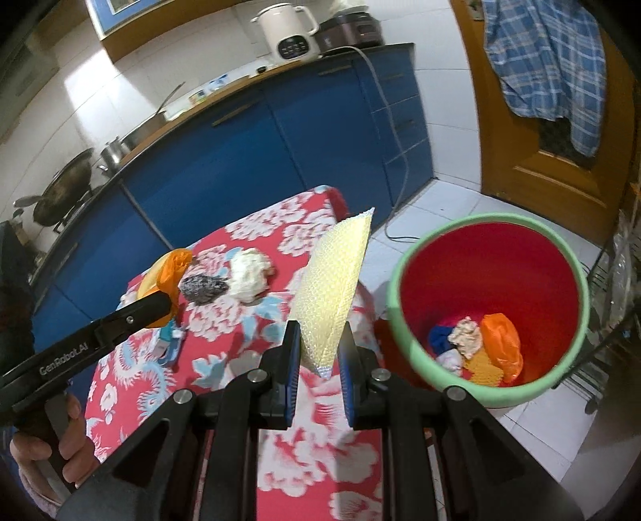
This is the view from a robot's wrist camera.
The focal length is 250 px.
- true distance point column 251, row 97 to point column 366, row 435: 0.77 m.
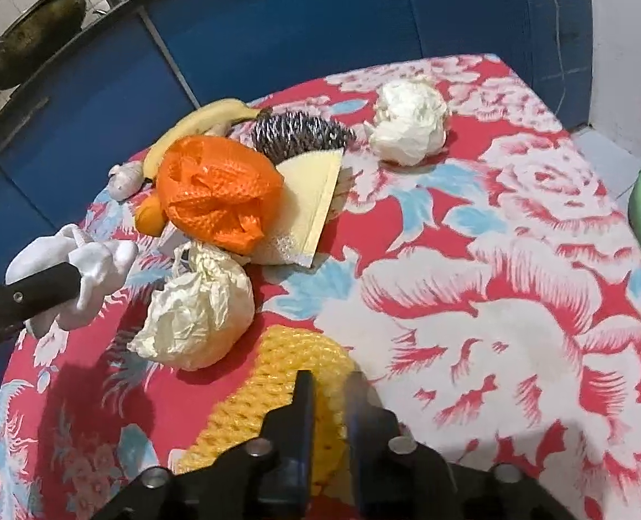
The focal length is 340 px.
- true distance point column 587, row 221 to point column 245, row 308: 0.19 m.
